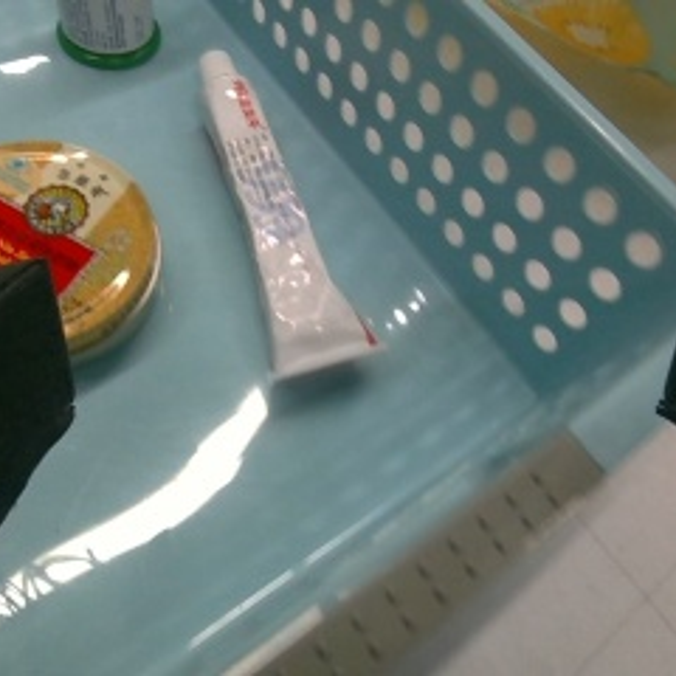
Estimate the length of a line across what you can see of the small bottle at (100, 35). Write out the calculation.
Actual size ≈ 3.7 cm
Endpoints: (57, 35), (159, 35)
Apparent size = 159 - 57 = 102 px
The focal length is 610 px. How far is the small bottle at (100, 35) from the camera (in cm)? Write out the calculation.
Depth = focal length · actual size / apparent size = 610 · 3.7 / 102 = 22.1 cm
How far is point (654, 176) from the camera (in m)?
0.138
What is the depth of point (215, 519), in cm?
17.1
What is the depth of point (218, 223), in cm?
21.2
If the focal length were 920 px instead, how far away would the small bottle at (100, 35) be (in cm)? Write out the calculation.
Depth = focal length · actual size / apparent size = 920 · 3.7 / 102 = 33.4 cm
